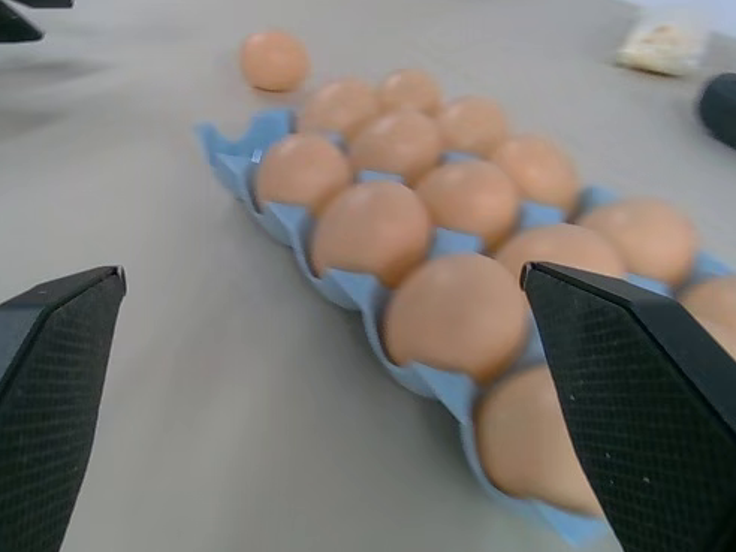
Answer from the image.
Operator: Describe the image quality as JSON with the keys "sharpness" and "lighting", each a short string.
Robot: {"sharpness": "soft and blurry overall, with the gripper fingers clearer than the rest", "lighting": "bright and even, with soft shadows"}
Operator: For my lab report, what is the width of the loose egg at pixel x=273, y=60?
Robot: 0.050m
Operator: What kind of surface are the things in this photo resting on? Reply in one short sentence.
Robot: They are resting on a plain, smooth grey surface.
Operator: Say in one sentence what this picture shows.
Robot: A gripper's two black textured fingers reach over a grey surface where a blue carton holds rows of brown eggs, with one more egg lying outside it.
